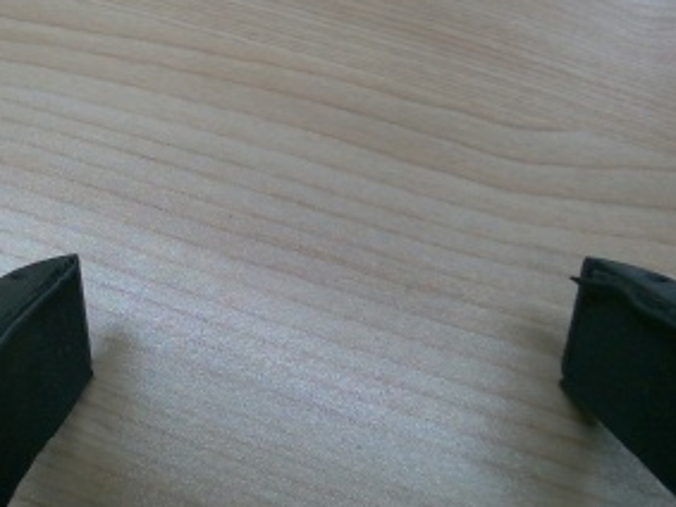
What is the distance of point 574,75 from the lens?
13.8 centimetres

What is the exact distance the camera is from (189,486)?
8.9cm

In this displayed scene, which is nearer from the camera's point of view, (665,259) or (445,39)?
(665,259)

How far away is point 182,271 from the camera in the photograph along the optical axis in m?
0.106

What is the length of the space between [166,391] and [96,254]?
0.109 feet

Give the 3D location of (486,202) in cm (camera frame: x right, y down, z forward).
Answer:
(3.2, -1.2, 12.0)

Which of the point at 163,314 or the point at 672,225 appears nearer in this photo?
the point at 163,314

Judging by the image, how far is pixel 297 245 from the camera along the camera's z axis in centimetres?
11.1

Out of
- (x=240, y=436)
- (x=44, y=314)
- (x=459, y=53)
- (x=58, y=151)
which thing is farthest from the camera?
(x=459, y=53)

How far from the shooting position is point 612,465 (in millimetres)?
99

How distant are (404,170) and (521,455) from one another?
0.063m

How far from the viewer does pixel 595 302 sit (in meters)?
0.082

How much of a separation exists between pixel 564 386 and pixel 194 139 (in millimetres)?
94

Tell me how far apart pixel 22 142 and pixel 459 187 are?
103 millimetres

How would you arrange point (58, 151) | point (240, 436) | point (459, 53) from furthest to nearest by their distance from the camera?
1. point (459, 53)
2. point (58, 151)
3. point (240, 436)

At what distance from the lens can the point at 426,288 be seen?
4.33 inches

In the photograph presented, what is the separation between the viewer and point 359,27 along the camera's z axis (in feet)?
0.457

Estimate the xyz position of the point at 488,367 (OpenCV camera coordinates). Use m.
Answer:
(0.029, 0.022, 0.104)

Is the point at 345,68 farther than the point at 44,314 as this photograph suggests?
Yes

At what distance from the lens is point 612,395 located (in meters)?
0.080

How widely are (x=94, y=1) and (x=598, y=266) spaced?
0.139m

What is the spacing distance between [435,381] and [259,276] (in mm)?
40

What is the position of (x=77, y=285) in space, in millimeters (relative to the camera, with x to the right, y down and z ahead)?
(-41, 5, 77)
